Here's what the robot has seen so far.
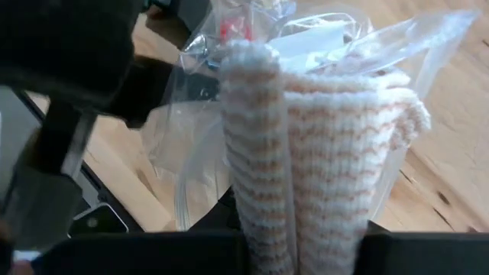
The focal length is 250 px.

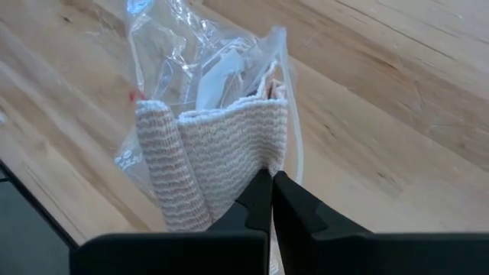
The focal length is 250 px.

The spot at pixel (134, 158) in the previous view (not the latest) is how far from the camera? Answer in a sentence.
Judging by eye, the spot at pixel (134, 158) in the previous view (not the latest) is 228 millimeters from the camera.
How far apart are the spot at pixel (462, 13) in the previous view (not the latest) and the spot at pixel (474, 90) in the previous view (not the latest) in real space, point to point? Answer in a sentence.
The estimated distance from the spot at pixel (474, 90) in the previous view (not the latest) to the spot at pixel (462, 13) in the previous view (not the latest) is 32 millimeters.
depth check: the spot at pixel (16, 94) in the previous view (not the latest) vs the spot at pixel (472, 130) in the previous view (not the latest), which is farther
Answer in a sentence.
Seen from the camera, of the spot at pixel (16, 94) in the previous view (not the latest) and the spot at pixel (472, 130) in the previous view (not the latest) the further one is the spot at pixel (16, 94) in the previous view (not the latest).
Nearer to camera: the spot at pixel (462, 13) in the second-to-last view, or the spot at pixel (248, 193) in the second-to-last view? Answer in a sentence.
Measured from the camera, the closer of the spot at pixel (462, 13) in the second-to-last view and the spot at pixel (248, 193) in the second-to-last view is the spot at pixel (248, 193) in the second-to-last view.
